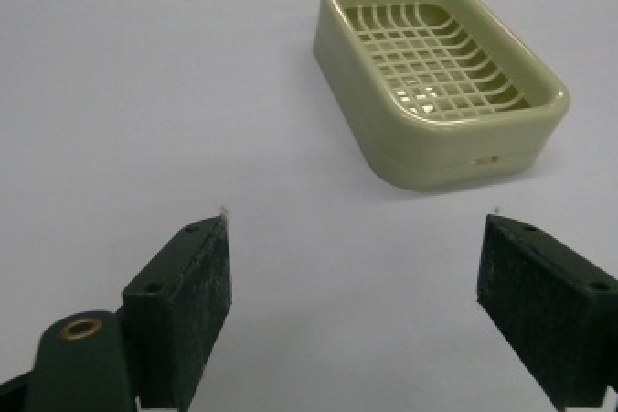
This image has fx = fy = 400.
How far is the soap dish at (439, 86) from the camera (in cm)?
16.9
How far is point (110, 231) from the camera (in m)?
0.147
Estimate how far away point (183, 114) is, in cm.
18.6
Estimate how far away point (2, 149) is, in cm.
16.7
